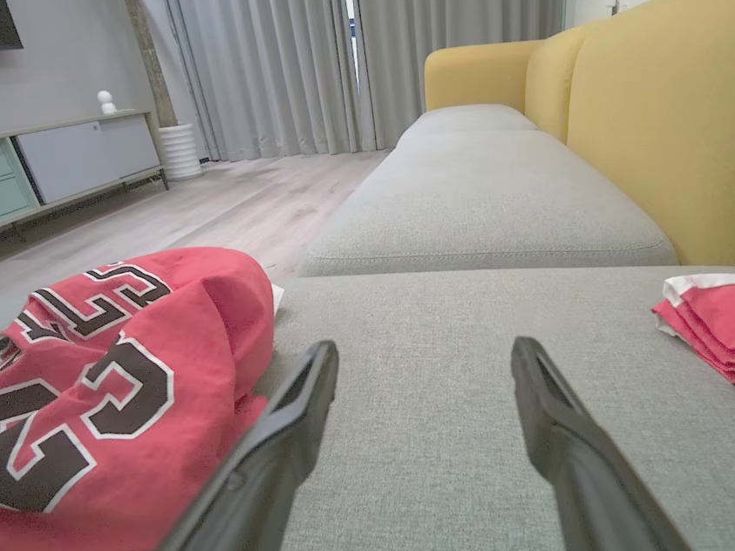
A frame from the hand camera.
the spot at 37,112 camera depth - 2.62 metres.
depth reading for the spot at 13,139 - 2.11 metres.
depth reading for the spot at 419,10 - 3.30 metres.
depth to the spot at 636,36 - 0.84 metres.
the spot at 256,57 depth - 3.69 metres.
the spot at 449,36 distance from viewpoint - 3.32 metres.
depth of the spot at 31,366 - 0.22 metres.
